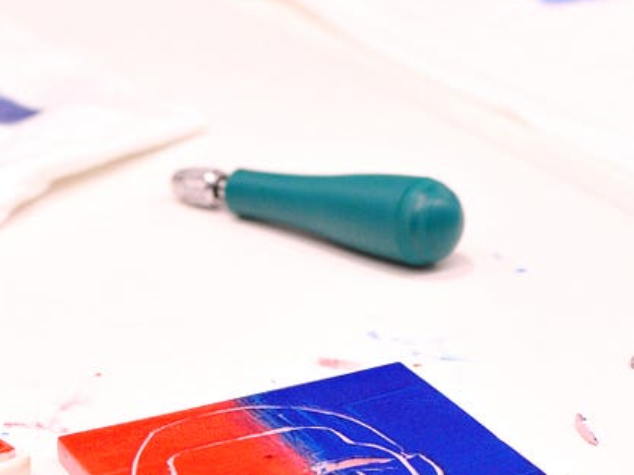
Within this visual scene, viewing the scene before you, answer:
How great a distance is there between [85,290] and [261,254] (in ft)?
0.30

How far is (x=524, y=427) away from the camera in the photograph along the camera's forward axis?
1.96 feet

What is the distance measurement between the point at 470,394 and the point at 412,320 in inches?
2.8

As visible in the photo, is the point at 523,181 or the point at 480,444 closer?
the point at 480,444

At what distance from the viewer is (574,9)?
1.14 metres

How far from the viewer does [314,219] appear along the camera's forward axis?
2.46ft

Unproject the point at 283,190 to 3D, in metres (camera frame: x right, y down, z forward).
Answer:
(-0.02, -0.02, 0.76)

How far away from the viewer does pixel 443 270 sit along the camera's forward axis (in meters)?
0.74

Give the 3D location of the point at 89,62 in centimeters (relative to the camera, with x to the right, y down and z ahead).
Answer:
(-15, -11, 102)

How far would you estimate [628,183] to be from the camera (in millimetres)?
876

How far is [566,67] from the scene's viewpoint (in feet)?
3.38

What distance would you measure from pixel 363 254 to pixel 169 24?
43 cm

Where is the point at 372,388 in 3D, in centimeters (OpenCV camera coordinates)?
(2, 6, 61)

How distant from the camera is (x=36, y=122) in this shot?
0.90m

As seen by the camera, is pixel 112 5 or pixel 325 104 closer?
pixel 325 104

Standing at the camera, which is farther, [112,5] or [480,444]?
[112,5]

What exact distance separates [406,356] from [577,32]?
0.50m

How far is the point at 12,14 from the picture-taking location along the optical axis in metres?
1.13

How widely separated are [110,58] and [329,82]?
0.49ft

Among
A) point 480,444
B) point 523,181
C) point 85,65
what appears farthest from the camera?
point 85,65

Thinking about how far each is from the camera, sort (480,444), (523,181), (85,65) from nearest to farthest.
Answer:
(480,444)
(523,181)
(85,65)

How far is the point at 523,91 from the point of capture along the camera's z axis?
99 cm

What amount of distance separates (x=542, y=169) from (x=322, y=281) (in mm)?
203
